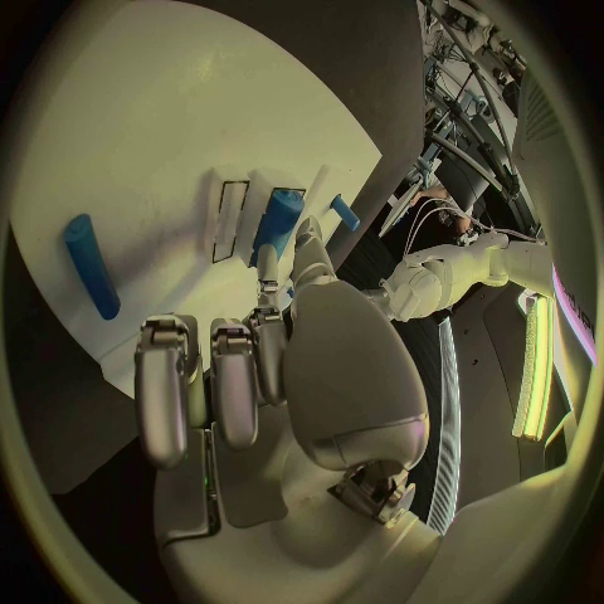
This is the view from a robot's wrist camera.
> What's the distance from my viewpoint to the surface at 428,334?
201.0 centimetres.
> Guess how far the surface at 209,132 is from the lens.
6.3 centimetres.
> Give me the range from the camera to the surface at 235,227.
11.0 centimetres.
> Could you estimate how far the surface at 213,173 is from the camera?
8.1 centimetres.
